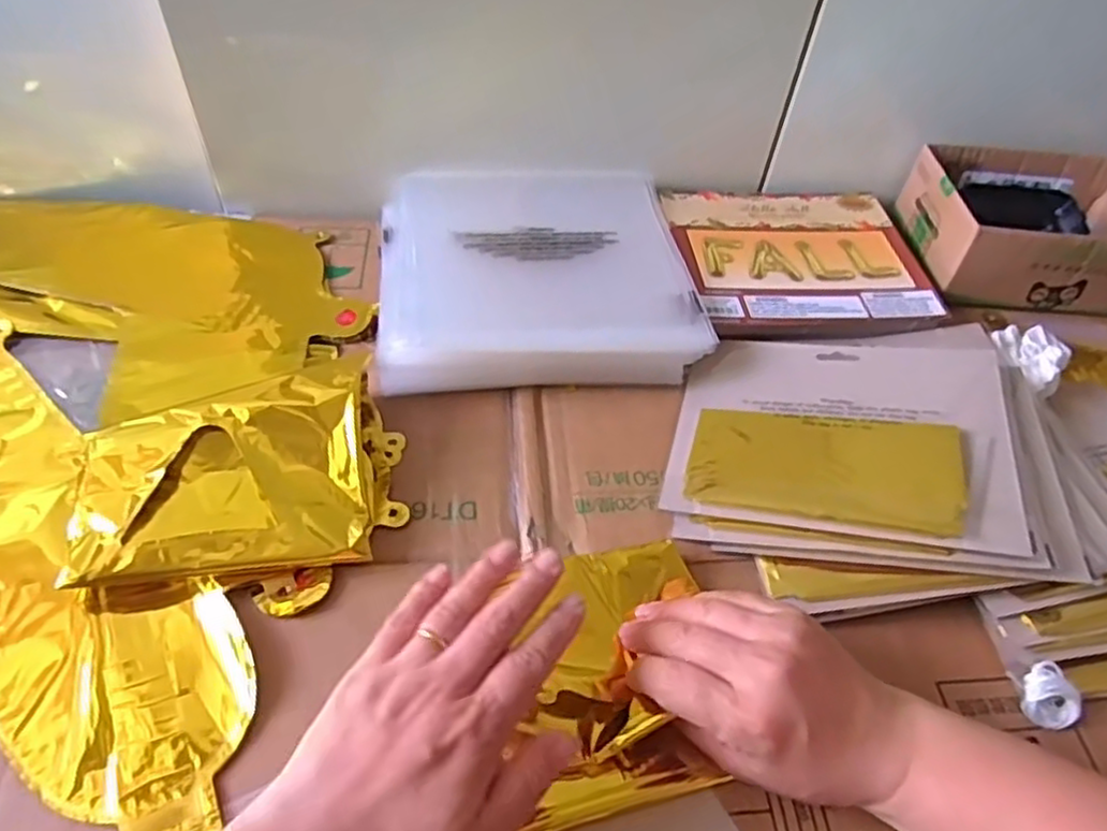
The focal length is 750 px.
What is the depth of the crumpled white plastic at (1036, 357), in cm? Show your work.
Opposite edges: (995, 330), (1055, 391)
Actual size: about 6.1 cm
Apparent size = sqrt((1055 - 995)^2 + (391 - 330)^2) = 86 px
Depth = focal length * actual size / apparent size = 750 * 6.1 / 86 = 53.2 cm
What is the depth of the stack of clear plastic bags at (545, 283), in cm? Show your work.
Opposite edges: (374, 351), (718, 338)
Actual size: about 25.7 cm
Apparent size = sqrt((718 - 374)^2 + (351 - 338)^2) = 344 px
Depth = focal length * actual size / apparent size = 750 * 25.7 / 344 = 56.0 cm
